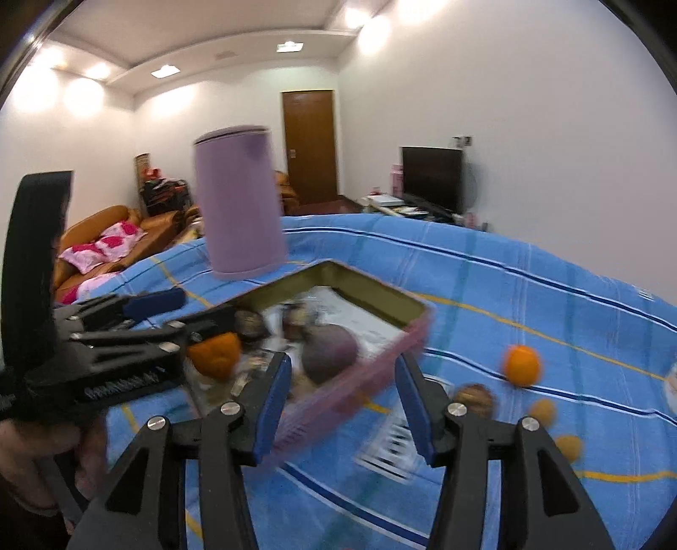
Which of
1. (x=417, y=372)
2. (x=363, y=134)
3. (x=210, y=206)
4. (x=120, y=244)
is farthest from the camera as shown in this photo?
(x=363, y=134)

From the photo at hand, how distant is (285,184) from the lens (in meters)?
3.454

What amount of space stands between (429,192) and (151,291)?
1.893m

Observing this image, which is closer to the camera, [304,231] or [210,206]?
[210,206]

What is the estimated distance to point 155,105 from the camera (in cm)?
258.3

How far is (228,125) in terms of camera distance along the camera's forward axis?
3228mm

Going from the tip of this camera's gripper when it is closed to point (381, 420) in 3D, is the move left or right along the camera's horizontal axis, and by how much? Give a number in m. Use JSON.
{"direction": "right", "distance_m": 0.028}

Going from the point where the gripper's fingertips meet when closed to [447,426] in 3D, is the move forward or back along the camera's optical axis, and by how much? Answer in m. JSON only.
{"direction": "back", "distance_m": 0.061}

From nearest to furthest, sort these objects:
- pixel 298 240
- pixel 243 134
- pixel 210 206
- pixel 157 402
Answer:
pixel 157 402 < pixel 243 134 < pixel 210 206 < pixel 298 240

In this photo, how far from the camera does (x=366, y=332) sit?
10.12 inches

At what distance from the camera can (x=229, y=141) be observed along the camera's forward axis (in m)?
0.280

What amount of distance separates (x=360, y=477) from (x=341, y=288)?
220 millimetres

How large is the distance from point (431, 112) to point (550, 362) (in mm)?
2159

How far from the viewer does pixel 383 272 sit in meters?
0.339

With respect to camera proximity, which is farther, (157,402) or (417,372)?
(157,402)

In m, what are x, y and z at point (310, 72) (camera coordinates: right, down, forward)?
(-0.514, -3.638, 3.142)

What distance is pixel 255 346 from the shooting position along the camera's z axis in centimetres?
23.3

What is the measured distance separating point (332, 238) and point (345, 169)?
13.068 feet

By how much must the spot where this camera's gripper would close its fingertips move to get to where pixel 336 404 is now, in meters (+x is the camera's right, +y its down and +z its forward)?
(-0.004, 0.035, 0.026)

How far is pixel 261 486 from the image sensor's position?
0.418ft

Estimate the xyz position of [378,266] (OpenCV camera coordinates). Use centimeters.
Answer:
(5.0, -3.4, 34.8)

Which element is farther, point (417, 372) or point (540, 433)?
point (417, 372)

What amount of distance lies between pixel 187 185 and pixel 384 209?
10.652ft

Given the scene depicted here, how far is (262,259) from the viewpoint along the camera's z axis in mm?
380

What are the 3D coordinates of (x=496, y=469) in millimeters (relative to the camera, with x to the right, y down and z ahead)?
(104, 119, 121)

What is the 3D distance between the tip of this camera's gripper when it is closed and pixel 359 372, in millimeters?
37

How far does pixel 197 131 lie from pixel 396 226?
4371mm
